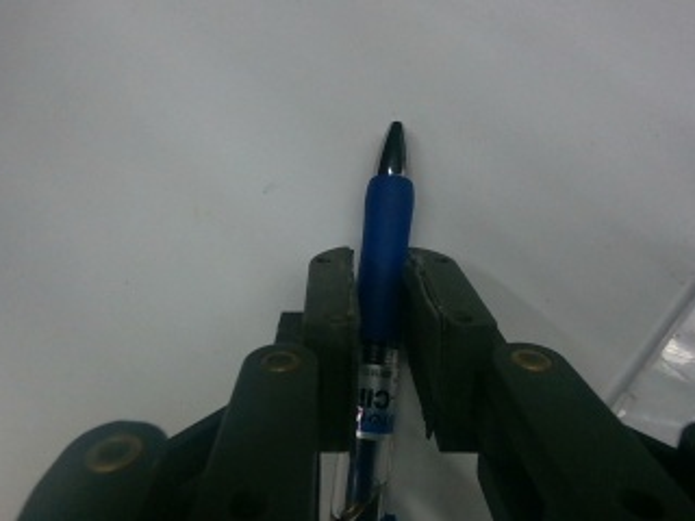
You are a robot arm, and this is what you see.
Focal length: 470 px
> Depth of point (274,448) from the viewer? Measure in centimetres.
5.3
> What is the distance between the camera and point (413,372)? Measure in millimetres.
85
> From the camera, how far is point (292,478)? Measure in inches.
1.9
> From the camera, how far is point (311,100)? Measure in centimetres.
12.8
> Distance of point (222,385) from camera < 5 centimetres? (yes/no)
No.
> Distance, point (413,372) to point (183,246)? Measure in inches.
2.8
